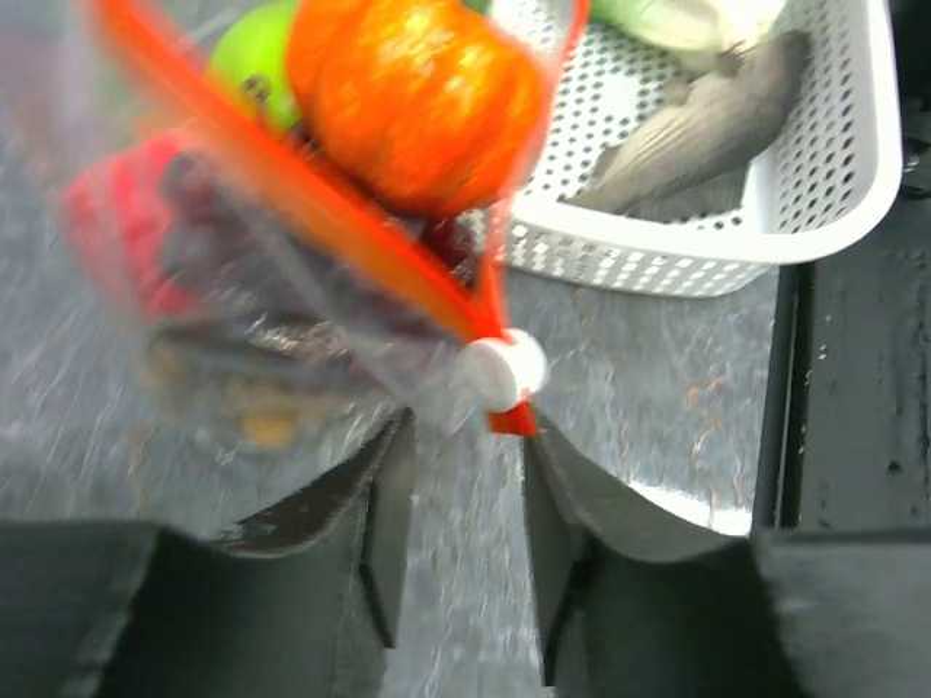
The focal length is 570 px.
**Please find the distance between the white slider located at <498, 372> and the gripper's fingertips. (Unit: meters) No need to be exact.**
About 0.04 meters.

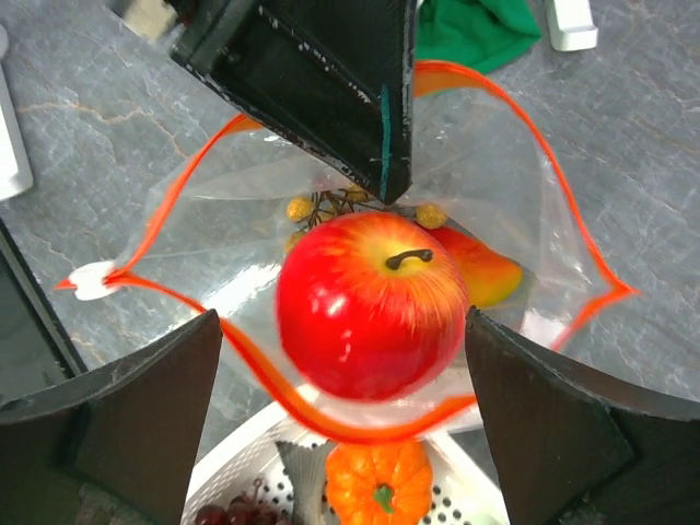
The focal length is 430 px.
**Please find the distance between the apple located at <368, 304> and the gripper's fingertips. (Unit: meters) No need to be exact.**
About 0.02 meters.

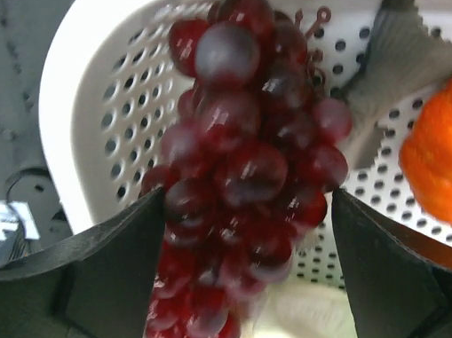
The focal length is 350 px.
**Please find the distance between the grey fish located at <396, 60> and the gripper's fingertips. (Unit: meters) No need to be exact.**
About 0.09 meters.

